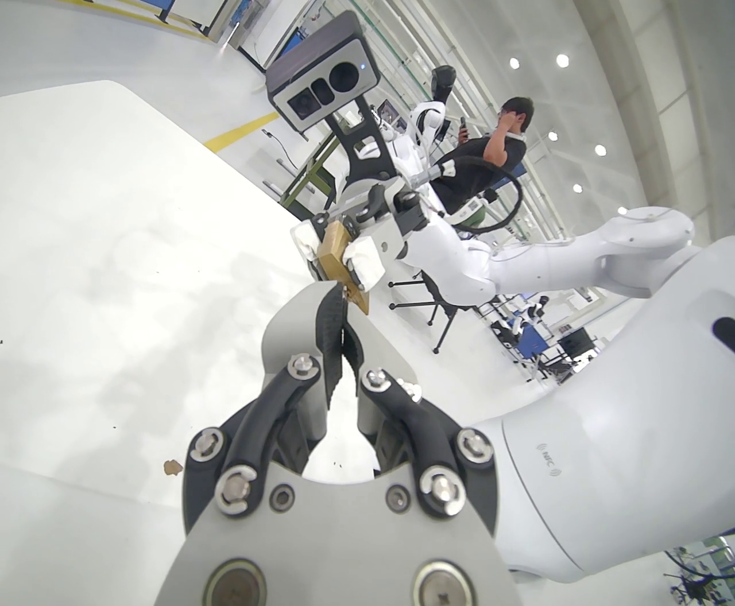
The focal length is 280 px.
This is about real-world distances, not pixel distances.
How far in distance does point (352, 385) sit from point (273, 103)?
0.370 meters

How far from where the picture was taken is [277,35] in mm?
4179

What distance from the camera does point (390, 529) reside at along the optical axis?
0.176ft

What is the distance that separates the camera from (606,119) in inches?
143.12

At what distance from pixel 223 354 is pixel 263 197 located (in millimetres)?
423

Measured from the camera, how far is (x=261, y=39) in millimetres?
4242

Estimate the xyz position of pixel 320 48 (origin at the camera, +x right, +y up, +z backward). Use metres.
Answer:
(-0.016, 0.148, -0.150)

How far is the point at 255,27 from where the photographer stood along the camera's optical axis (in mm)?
4151

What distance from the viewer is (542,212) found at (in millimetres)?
4975

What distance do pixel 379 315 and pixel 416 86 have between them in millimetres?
4863

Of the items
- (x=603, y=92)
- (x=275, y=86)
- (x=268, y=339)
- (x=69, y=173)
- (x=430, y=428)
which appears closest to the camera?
(x=430, y=428)

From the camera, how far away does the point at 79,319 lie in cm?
21.7

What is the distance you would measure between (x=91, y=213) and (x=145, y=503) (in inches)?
11.48

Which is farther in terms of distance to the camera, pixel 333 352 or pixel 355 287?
pixel 355 287

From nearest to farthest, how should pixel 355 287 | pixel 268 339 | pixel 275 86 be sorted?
pixel 268 339 < pixel 355 287 < pixel 275 86

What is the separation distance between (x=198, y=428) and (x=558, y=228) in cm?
646.7

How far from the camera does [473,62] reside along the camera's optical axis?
4118 mm

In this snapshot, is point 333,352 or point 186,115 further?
point 186,115

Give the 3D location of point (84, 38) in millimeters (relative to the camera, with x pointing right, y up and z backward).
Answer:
(-1757, 1784, -1541)

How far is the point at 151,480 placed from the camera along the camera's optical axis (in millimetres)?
191

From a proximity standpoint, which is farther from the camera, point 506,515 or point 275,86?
point 506,515

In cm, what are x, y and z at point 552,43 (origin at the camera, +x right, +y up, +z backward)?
(276.3, 353.5, -332.1)

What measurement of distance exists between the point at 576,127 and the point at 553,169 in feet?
2.450
